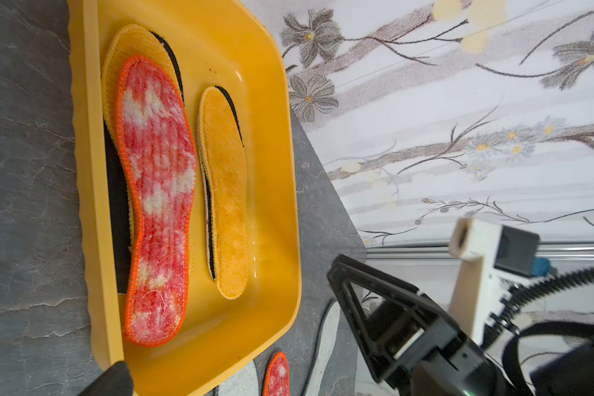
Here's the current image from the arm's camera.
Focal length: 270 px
Prompt: Imagine wiping the image blank with a sideways stroke beginning at the right border. Does the red-orange insole located at 155,143 vanish ahead of the centre point?
Response: no

Prompt: Which side of the frame, right or left, would you cut away to lose the red-orange insole located at 155,143 while keeping the red mottled insole located at 277,377?
Response: left

